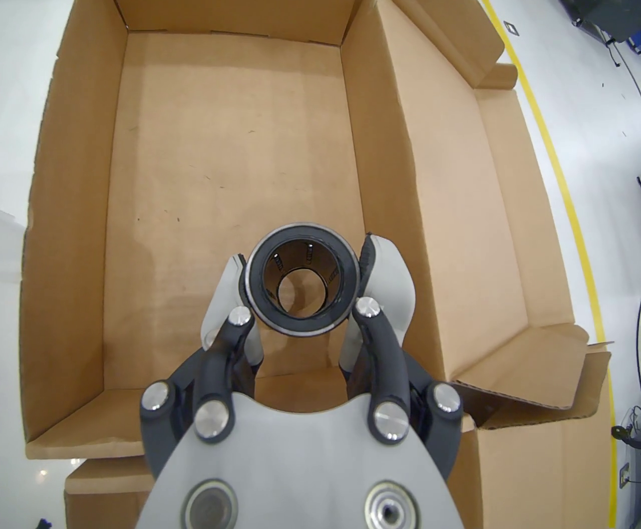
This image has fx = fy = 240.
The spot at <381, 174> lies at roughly 19 centimeters from the camera.
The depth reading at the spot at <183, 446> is 5 centimeters.
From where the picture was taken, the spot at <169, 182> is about 19 centimeters away.
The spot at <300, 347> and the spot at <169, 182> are 16 centimeters apart.
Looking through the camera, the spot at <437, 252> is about 15 centimeters away.
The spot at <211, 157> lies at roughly 20 centimeters from the camera.
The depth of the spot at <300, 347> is 18 centimeters.
